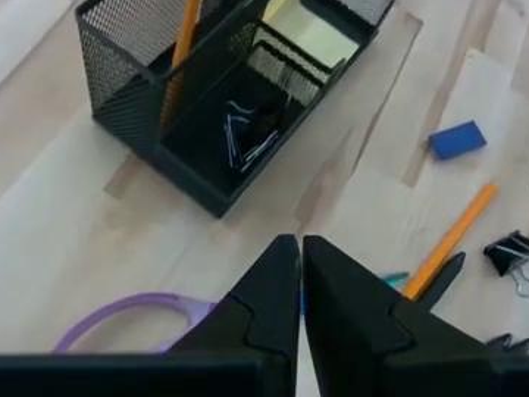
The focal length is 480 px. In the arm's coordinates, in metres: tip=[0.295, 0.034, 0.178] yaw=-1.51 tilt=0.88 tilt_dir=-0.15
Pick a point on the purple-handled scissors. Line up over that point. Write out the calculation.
Purple-handled scissors: pixel (193, 308)
Spot straight below the gripper: (201, 358)
Error right in the picture ≈ -0.006 m
Error up in the picture ≈ 0.026 m
Picture right, in the arm's axes = (cos(yaw), sin(yaw)) = (cos(-1.51), sin(-1.51)) = (0.061, -0.998)
Picture up, in the arm's axes = (-sin(yaw), cos(yaw)) = (0.998, 0.061)
Move = error right × picture right + error up × picture up = -0.006 × (0.061, -0.998) + 0.026 × (0.998, 0.061) = (0.026, 0.008) m
Target = tip + move = (0.295, 0.034) + (0.026, 0.008) = (0.321, 0.042) m
Distance to move = √(0.026² + 0.008²) = 0.027 m
Lined up before the move (within 0.02 m)? 0.027 ≥ 0.02, so no
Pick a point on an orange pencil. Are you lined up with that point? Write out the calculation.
Orange pencil: pixel (454, 234)
Spot straight below the gripper: (201, 358)
Error right in the picture ≈ 0.164 m
Error up in the picture ≈ 0.081 m
Picture right, in the arm's axes = (cos(yaw), sin(yaw)) = (cos(-1.51), sin(-1.51)) = (0.061, -0.998)
Picture up, in the arm's axes = (-sin(yaw), cos(yaw)) = (0.998, 0.061)
Move = error right × picture right + error up × picture up = 0.164 × (0.061, -0.998) + 0.081 × (0.998, 0.061) = (0.091, -0.159) m
Target = tip + move = (0.295, 0.034) + (0.091, -0.159) = (0.386, -0.125) m
Distance to move = √(0.091² + (-0.159)²) = 0.183 m
Lined up (within 0.02 m)? 0.183 ≥ 0.02, so no
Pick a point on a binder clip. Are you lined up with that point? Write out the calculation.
Binder clip: pixel (516, 250)
Spot straight below the gripper: (201, 358)
Error right in the picture ≈ 0.207 m
Error up in the picture ≈ 0.072 m
Picture right, in the arm's axes = (cos(yaw), sin(yaw)) = (cos(-1.51), sin(-1.51)) = (0.061, -0.998)
Picture up, in the arm's axes = (-sin(yaw), cos(yaw)) = (0.998, 0.061)
Move = error right × picture right + error up × picture up = 0.207 × (0.061, -0.998) + 0.072 × (0.998, 0.061) = (0.084, -0.202) m
Target = tip + move = (0.295, 0.034) + (0.084, -0.202) = (0.379, -0.168) m
Distance to move = √(0.084² + (-0.202)²) = 0.219 m
Lined up (within 0.02 m)? 0.219 ≥ 0.02, so no
